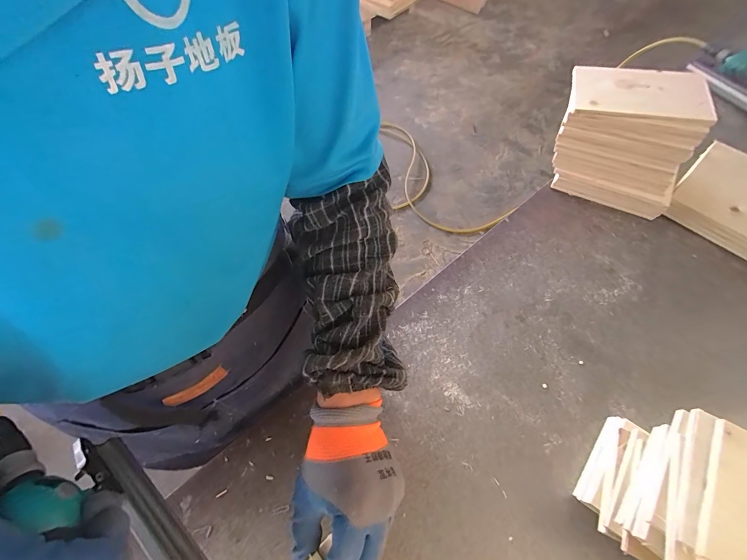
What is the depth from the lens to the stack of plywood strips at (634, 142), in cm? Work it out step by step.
Opposite edges: (562, 120), (717, 120)
Physical span parallel to the image plane ~ 26.4 cm
Span in pixels = 717 - 562 = 155 px
Focal length ~ 340 px
Depth = focal length * physical span / span in pixels = 340 * 26.4 / 155 = 57.9 cm
